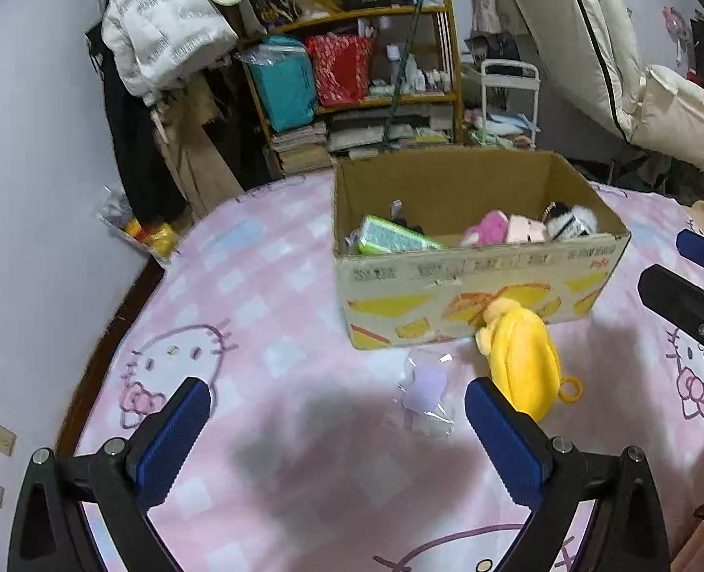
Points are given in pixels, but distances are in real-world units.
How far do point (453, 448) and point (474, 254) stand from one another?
140 millimetres

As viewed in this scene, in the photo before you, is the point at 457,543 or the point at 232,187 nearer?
the point at 457,543

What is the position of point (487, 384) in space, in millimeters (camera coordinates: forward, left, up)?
(99, -49, -35)

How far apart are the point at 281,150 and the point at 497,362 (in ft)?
3.312

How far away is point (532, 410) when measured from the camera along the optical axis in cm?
17.7

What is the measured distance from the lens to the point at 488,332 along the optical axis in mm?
203

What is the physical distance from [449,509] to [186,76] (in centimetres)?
108.9

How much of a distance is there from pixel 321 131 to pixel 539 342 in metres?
0.976

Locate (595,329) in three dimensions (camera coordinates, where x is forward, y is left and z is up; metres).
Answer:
(0.237, -0.248, -0.042)

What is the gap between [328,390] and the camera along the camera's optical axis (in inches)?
9.56

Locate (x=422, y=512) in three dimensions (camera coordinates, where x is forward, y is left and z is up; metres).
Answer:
(0.167, -0.051, -0.157)

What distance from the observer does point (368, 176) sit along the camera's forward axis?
28.8 cm

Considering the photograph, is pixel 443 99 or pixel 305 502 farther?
pixel 443 99

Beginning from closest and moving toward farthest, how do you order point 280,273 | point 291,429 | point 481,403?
point 481,403 < point 291,429 < point 280,273

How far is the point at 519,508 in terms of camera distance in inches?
5.99

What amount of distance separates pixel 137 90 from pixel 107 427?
0.875 metres

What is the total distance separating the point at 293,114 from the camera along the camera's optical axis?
0.883 metres

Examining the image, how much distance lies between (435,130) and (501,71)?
380 mm

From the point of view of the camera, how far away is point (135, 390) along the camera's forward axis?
0.270 meters

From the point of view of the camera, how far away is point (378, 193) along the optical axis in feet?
0.988

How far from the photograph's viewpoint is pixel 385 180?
0.291 meters

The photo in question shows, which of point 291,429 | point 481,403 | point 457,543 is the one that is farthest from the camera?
point 291,429

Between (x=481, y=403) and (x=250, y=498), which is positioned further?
(x=250, y=498)
